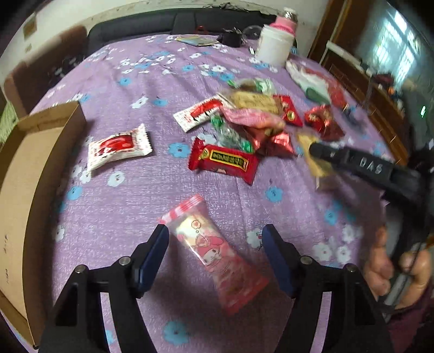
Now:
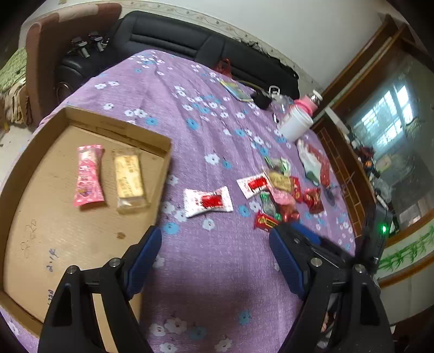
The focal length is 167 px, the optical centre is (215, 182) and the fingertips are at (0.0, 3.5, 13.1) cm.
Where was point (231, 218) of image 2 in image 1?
[153, 164]
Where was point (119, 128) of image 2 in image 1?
[46, 116]
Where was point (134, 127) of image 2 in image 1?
[52, 108]
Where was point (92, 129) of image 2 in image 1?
[37, 129]
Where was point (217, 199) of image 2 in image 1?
[121, 141]
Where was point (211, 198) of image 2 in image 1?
[111, 142]
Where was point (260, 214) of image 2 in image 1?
[203, 146]
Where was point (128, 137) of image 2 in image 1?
[55, 121]
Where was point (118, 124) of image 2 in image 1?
[44, 113]
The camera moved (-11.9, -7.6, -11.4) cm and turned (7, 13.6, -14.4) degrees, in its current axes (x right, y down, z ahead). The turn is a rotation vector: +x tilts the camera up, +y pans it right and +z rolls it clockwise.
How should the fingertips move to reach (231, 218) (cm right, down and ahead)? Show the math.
Same point in image 1: (153, 164)
Lens distortion: small
Corrected for the turn = (153, 164) rotated by (-7, -13.6, 14.4) degrees = (109, 162)
Parallax in x = 109 - 231 = -122 px
Pixels from centre = 109 - 215 = -106 px
Depth = (focal length * move right - pixels from centre * move ahead) / parallax = (167 * (-11.9) - (-106) * (-11.4)) / (-122) = (-1987.3 - 1208.4) / (-122) = -3195.7 / (-122) = 26.2 cm
Right of the camera ~ 2.5 cm
Down from the camera ~ 5.8 cm
From the fingertips = (right, down, depth) - fingertips = (2.5, 5.8, 26.2) - (0.0, 3.5, 13.1) = (2.5, 2.3, 13.1) cm
Between the fingers? no
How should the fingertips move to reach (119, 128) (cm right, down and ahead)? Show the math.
Same point in image 1: (46, 116)
Lens distortion: too large to triangulate
Depth by eye ~ 20.9 cm
Right of the camera ~ -14.3 cm
Down from the camera ~ -8.0 cm
From the fingertips = (right, down, depth) - fingertips = (-14.3, -8.0, 20.9) - (0.0, 3.5, 13.1) = (-14.3, -11.5, 7.8) cm
Between the fingers? no
